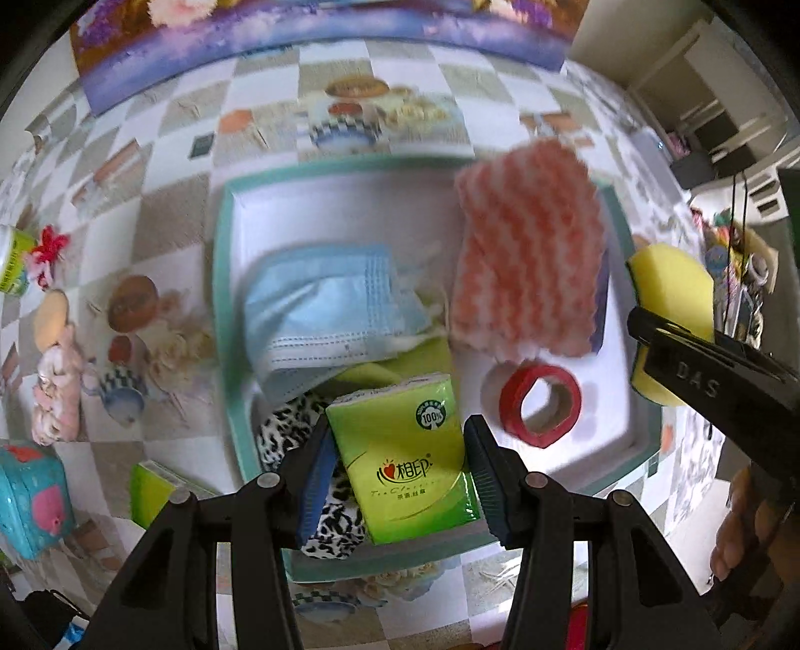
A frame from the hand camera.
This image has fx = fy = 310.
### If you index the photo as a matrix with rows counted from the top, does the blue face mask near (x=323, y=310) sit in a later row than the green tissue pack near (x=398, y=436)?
no

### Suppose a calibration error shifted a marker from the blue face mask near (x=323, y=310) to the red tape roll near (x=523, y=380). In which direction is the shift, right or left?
right

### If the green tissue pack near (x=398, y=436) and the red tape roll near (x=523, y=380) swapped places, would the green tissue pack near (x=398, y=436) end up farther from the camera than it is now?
yes

